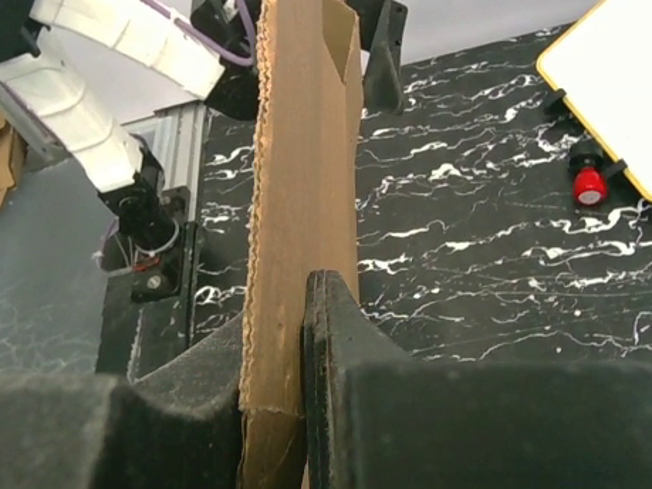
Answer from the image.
Euclidean distance the surface at (466, 256) to the surface at (462, 239) = 2.7 cm
the surface at (39, 74) depth estimate = 54.8 cm
depth to the surface at (462, 239) = 68.4 cm
farther one between the surface at (205, 57) and the surface at (97, 267) = the surface at (97, 267)
the surface at (509, 314) → the surface at (546, 223) length = 13.2 cm
the surface at (509, 314) distance from viewpoint = 61.1 cm
depth at the surface at (466, 256) = 66.7 cm
